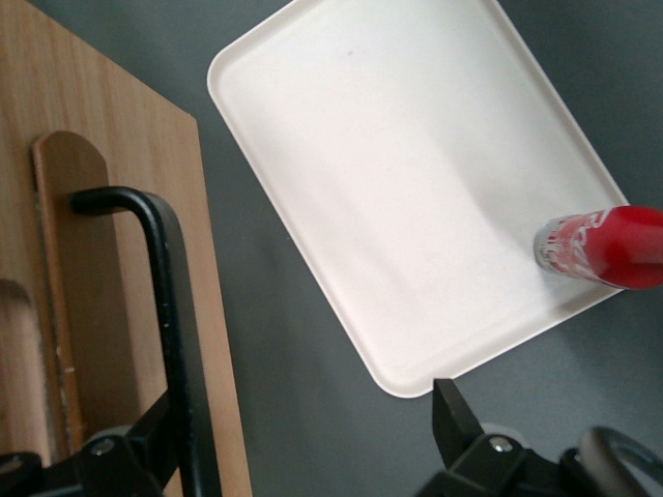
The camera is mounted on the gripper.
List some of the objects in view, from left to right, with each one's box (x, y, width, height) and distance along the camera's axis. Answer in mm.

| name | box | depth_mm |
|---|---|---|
| wooden cabinet door | [0, 0, 251, 496] | 148 |
| white tray | [208, 0, 418, 398] | 377 |
| red bottle | [535, 206, 128, 83] | 230 |

